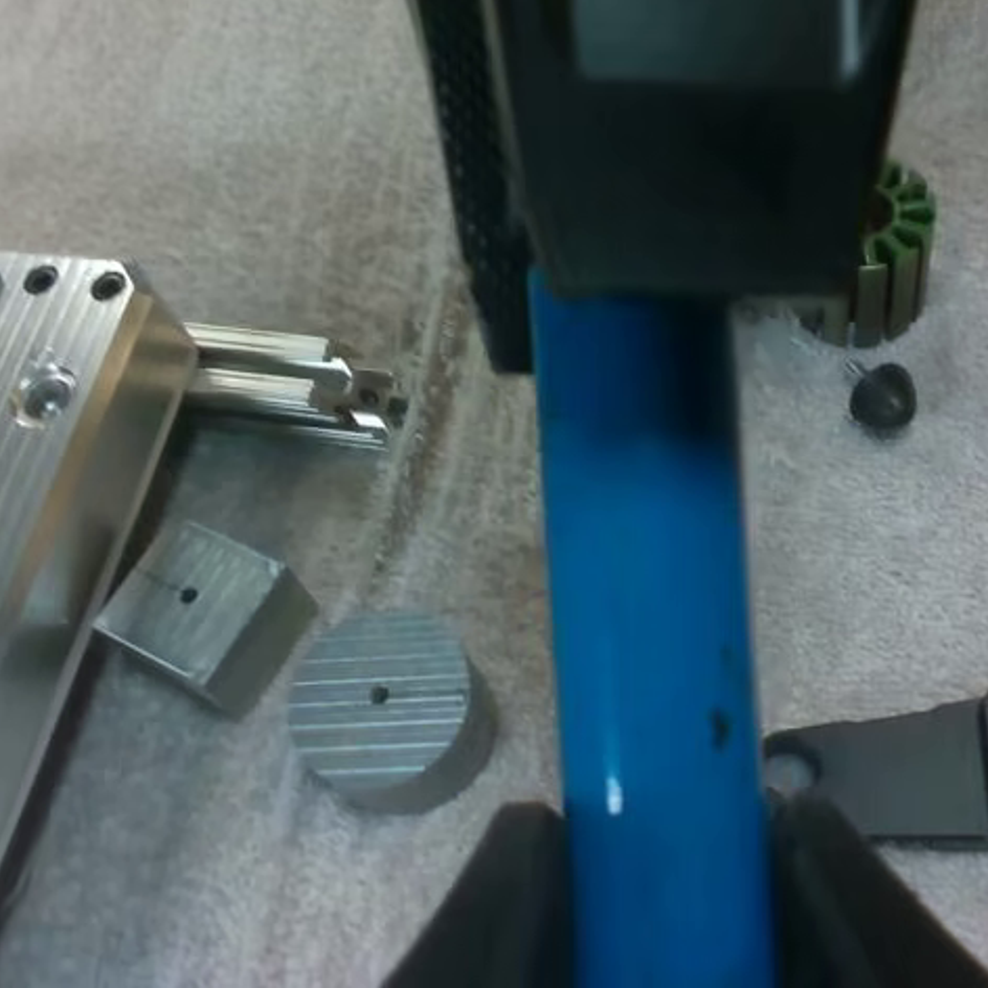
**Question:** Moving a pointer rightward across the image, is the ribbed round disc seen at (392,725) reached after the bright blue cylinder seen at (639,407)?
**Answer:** no

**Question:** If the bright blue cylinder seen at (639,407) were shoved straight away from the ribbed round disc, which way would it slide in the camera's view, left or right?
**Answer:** right

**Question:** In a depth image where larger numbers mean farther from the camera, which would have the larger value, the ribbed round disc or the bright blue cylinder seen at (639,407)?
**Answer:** the ribbed round disc

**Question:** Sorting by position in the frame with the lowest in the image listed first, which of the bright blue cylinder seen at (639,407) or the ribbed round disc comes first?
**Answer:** the ribbed round disc

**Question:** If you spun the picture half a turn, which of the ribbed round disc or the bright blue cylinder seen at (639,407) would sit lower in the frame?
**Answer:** the bright blue cylinder

